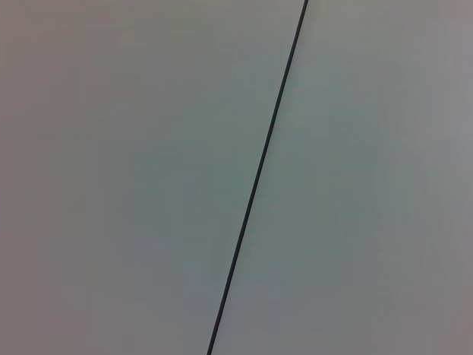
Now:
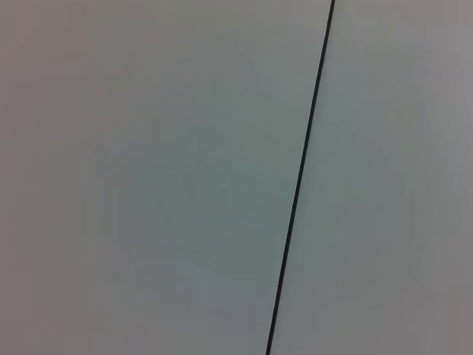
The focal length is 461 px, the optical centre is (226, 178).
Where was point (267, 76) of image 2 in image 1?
[234, 76]
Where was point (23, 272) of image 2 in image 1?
out of view
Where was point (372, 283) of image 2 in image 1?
[319, 281]
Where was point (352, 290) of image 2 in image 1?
[299, 286]
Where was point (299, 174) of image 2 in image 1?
[258, 172]
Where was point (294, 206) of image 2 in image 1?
[250, 202]
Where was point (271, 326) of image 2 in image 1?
[218, 316]
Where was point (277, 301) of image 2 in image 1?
[226, 292]
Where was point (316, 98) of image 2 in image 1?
[280, 100]
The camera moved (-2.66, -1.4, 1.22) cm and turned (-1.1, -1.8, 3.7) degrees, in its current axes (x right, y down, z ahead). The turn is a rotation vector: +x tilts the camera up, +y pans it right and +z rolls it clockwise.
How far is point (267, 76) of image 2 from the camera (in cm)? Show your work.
Match in image 1: (234, 76)
Lens distortion: small
Without the rotation = (234, 76) rotated by (1.1, 1.8, -3.7) degrees = (242, 66)
Shift in x = 242 - 267 = -25 px
Pixels from centre = 242 - 226 = 16 px
Depth = (focal length × move right - pixels from centre × move ahead) / shift = (461 × (-2.66) - 16 × 1.22) / (-25) = (-1226.26 - 19.52) / (-25) = -1245.78 / (-25) = 49.8 cm
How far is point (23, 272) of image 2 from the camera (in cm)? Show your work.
Match in image 1: out of view, so can't triangulate
Depth ≈ 42.9 cm
